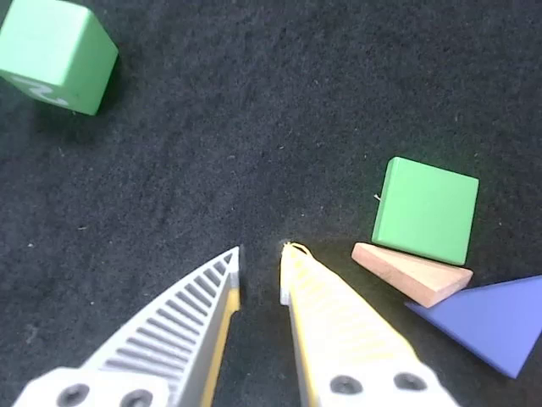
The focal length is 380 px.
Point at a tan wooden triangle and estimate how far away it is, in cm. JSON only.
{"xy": [411, 273], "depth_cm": 13.9}
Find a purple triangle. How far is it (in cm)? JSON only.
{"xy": [495, 320], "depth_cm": 14.1}
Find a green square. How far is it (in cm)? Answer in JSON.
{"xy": [425, 211], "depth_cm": 14.5}
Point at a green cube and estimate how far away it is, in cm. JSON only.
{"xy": [55, 55], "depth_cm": 12.6}
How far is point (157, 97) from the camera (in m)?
0.154
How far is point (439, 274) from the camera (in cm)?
14.2
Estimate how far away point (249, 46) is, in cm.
15.8
